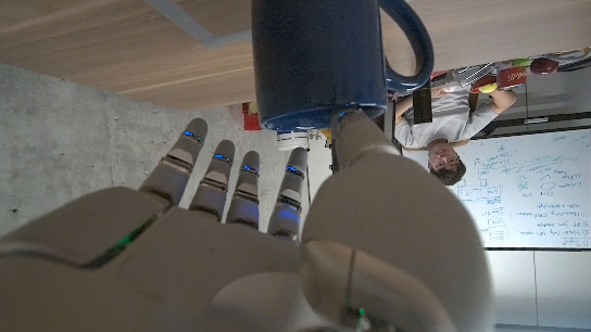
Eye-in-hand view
the point at x=488, y=126 depth from viewpoint: 182 centimeters
depth of the point at x=519, y=265: 195 centimeters
the point at x=214, y=91 z-depth: 43 centimeters
distance camera to the point at x=354, y=3: 13 centimeters
farther item, the point at x=574, y=149 vs the point at x=160, y=156: The point at x=574, y=149
the point at x=242, y=94 z distance from camera: 47 centimeters
